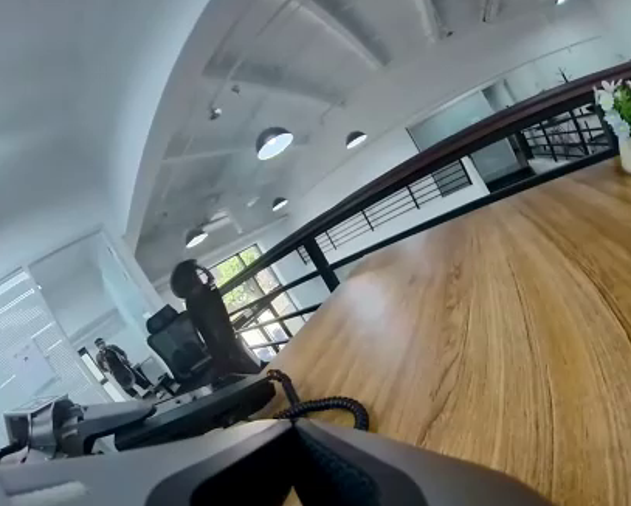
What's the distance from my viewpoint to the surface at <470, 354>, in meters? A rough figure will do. Roughly 0.21 meters.
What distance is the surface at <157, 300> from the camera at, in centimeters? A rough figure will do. It's 218 centimeters away.
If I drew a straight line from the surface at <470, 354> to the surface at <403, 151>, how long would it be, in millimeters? It's about 5698 millimeters.
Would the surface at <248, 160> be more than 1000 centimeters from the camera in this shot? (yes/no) No.
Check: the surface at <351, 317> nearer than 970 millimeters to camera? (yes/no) Yes.
